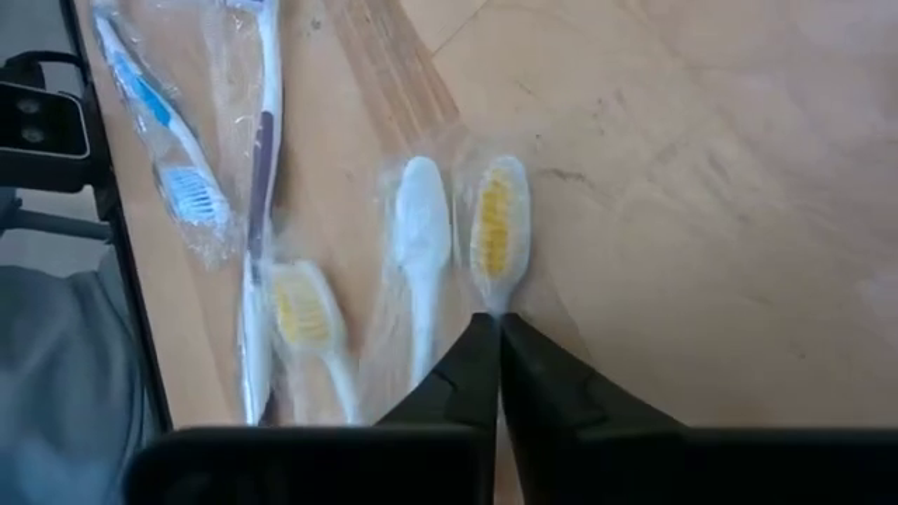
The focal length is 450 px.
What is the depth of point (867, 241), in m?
0.070
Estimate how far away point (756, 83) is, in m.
0.076
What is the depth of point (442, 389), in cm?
6.8
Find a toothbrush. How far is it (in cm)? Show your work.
Location: (500, 230)
Endpoints: (495, 316), (506, 156)
Span in pixels = √((506 - 495)² + (316 - 156)²) = 160 px
True span ≈ 3.5 cm
Distance = focal length · true span / span in pixels = 450 · 3.5 / 160 = 9.8 cm
